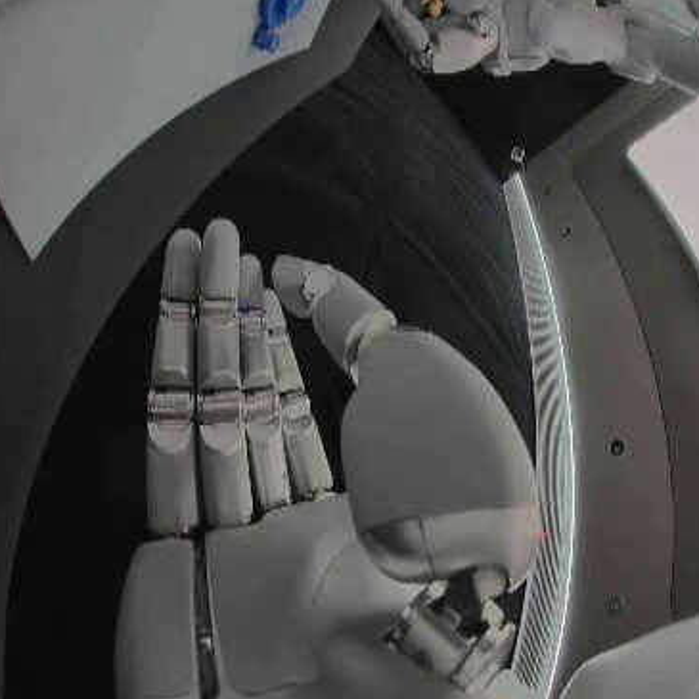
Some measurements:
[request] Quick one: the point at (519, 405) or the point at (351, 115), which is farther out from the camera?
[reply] the point at (519, 405)
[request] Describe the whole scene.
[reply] A grey mechanical hand with four fingers and a large thumb fills the lower middle of the view, over a black, slightly creased surface. A curved, glowing striped strip runs down the right side next to a grey panel with small dark holes. At the top are a small blue object on a pale surface and more grey robotic parts.
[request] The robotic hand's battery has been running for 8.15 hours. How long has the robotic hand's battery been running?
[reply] 8.15 hours
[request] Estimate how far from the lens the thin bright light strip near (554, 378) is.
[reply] approx. 159.4 cm
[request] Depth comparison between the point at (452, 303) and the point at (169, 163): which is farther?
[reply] the point at (452, 303)
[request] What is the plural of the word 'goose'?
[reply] Geese
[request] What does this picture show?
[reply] It shows a grey robotic hand with jointed fingers held open above a dark surface, with a bright striped strip to its right.
